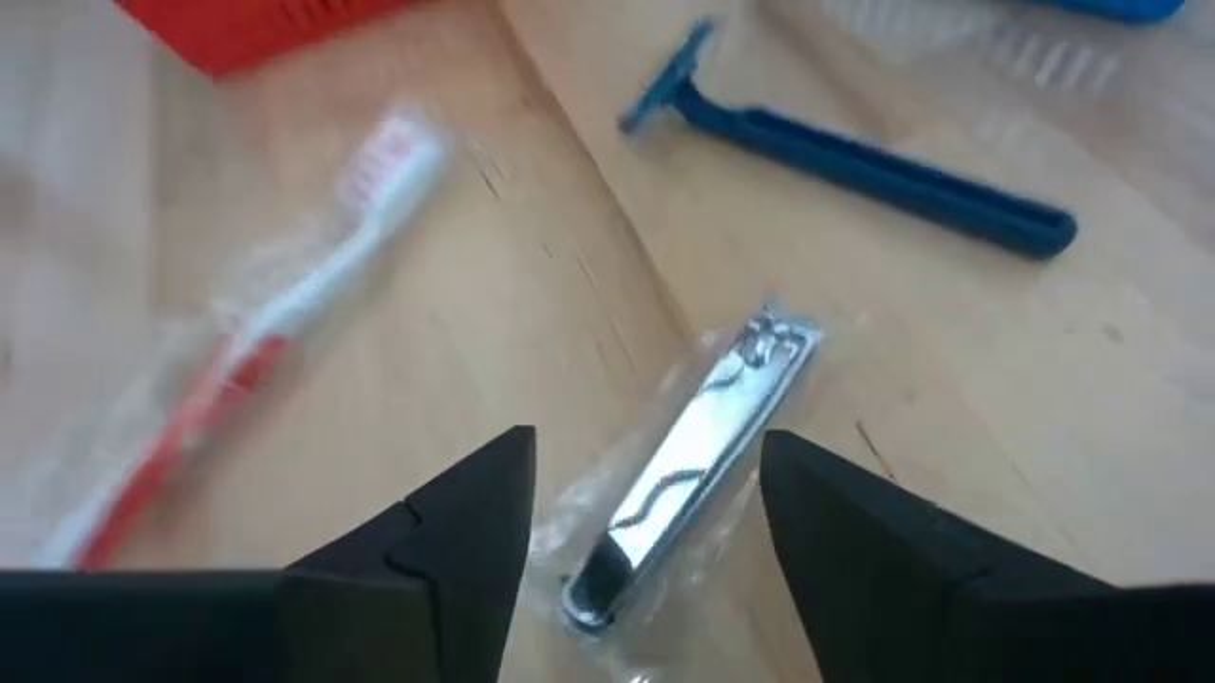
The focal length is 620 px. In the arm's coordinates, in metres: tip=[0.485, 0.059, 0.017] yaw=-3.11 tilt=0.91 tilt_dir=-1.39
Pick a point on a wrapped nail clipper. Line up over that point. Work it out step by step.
Wrapped nail clipper: pixel (688, 465)
Where the gripper would land: (674, 484)
Offset right in the image ≈ 0.003 m
Offset up in the image ≈ 0.004 m
Image right, in the arm's axes = (cos(yaw), sin(yaw)) = (cos(-3.11), sin(-3.11)) = (-1.000, -0.032)
Image up, in the arm's axes = (-sin(yaw), cos(yaw)) = (0.032, -1.000)
Move = offset right × image right + offset up × image up = 0.003 × (-1.000, -0.032) + 0.004 × (0.032, -1.000) = (-0.003, -0.004) m
Goal = tip + move = (0.485, 0.059) + (-0.003, -0.004) = (0.482, 0.055) m
Distance to move = √((-0.003)² + (-0.004)²) = 0.005 m
Lined up already (within 0.02 m)? 0.005 < 0.02, so yes
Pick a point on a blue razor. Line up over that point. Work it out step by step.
Blue razor: pixel (857, 162)
Where the gripper would land: (674, 484)
Offset right in the image ≈ 0.051 m
Offset up in the image ≈ 0.079 m
Image right, in the arm's axes = (cos(yaw), sin(yaw)) = (cos(-3.11), sin(-3.11)) = (-1.000, -0.032)
Image up, in the arm's axes = (-sin(yaw), cos(yaw)) = (0.032, -1.000)
Move = offset right × image right + offset up × image up = 0.051 × (-1.000, -0.032) + 0.079 × (0.032, -1.000) = (-0.048, -0.081) m
Goal = tip + move = (0.485, 0.059) + (-0.048, -0.081) = (0.437, -0.022) m
Distance to move = √((-0.048)² + (-0.081)²) = 0.094 m
Lined up already (within 0.02 m)? 0.094 ≥ 0.02, so no
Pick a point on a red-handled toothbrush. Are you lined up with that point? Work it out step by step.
Red-handled toothbrush: pixel (266, 325)
Where the gripper would land: (674, 484)
Offset right in the image ≈ -0.104 m
Offset up in the image ≈ 0.045 m
Image right, in the arm's axes = (cos(yaw), sin(yaw)) = (cos(-3.11), sin(-3.11)) = (-1.000, -0.032)
Image up, in the arm's axes = (-sin(yaw), cos(yaw)) = (0.032, -1.000)
Move = offset right × image right + offset up × image up = -0.104 × (-1.000, -0.032) + 0.045 × (0.032, -1.000) = (0.105, -0.042) m
Goal = tip + move = (0.485, 0.059) + (0.105, -0.042) = (0.590, 0.017) m
Distance to move = √(0.105² + (-0.042)²) = 0.113 m
Lined up (within 0.02 m)? 0.113 ≥ 0.02, so no
